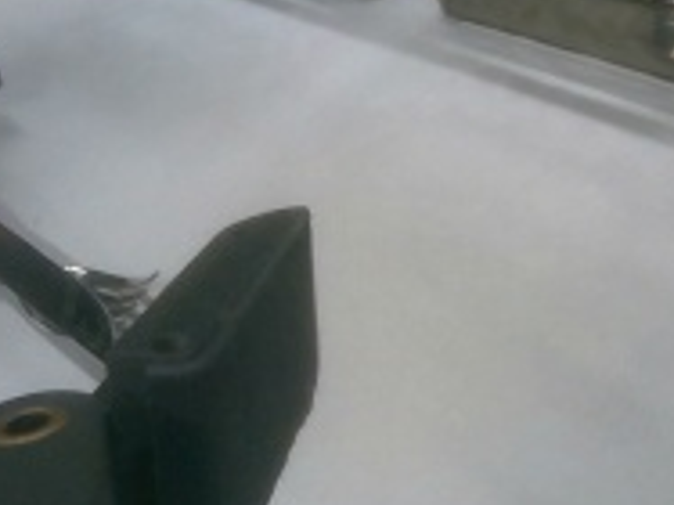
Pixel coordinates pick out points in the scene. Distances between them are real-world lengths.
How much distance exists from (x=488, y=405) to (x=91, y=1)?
314mm

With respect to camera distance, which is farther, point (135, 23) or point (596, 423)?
point (135, 23)

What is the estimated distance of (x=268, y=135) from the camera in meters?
0.30

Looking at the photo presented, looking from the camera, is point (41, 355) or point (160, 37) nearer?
point (41, 355)

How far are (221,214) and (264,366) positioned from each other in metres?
0.20

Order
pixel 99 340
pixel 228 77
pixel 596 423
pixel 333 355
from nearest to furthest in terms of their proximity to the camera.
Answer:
pixel 596 423 → pixel 333 355 → pixel 99 340 → pixel 228 77

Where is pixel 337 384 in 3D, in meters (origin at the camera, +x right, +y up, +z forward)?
(0.001, -0.035, 0.218)

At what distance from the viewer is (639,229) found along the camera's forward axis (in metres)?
0.21

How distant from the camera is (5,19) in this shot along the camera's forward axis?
0.43 metres

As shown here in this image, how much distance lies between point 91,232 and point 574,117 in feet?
0.57

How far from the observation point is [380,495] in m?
0.19

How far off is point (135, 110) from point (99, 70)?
0.04 meters

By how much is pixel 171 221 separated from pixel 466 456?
0.468ft

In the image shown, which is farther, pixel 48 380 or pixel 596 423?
pixel 48 380

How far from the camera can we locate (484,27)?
28.9cm

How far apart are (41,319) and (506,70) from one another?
6.90 inches

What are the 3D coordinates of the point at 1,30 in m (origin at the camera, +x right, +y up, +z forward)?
(-0.166, 0.113, 0.426)

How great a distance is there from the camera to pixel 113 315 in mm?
263

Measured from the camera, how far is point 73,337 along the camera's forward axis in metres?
0.26

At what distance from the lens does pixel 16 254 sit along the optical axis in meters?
0.30

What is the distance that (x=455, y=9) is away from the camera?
0.29 m

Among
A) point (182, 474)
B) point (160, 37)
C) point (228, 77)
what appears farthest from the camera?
point (160, 37)

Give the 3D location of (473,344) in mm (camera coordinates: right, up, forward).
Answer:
(37, -25, 208)
